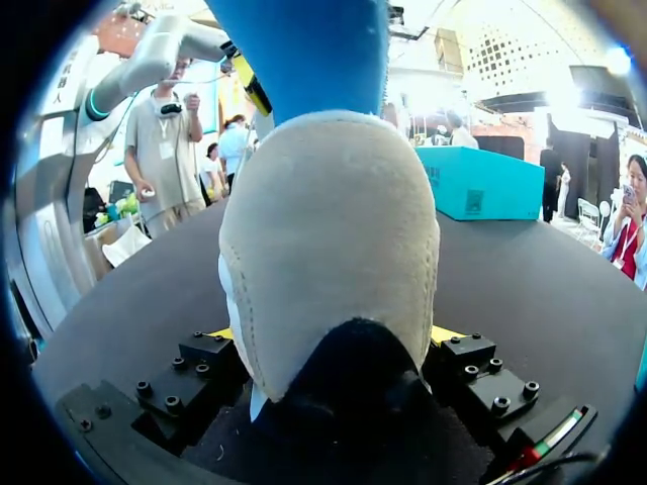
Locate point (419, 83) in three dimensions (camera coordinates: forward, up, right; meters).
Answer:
(4.186, 4.503, 2.201)

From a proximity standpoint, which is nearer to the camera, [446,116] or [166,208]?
[166,208]

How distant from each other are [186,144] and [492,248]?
136.6 centimetres

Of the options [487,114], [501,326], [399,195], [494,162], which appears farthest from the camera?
[487,114]

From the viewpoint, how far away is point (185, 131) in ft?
2.719

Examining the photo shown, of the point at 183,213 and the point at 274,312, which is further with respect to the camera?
the point at 183,213

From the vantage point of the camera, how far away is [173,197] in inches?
32.73

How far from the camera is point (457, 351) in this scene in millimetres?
63

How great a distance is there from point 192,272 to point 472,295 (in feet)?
1.007

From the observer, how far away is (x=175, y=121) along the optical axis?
73.6 centimetres

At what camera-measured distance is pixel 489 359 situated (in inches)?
2.37

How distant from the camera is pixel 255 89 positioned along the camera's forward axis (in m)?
0.070

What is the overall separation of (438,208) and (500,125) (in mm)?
6753

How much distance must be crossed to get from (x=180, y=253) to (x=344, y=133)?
34.2 centimetres

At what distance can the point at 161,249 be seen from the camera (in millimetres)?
296

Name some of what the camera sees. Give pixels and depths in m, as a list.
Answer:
- shoe (329, 253): 0.051 m

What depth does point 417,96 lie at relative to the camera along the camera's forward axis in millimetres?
4373

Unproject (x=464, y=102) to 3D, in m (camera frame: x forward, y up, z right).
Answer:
(4.113, 4.087, 3.532)
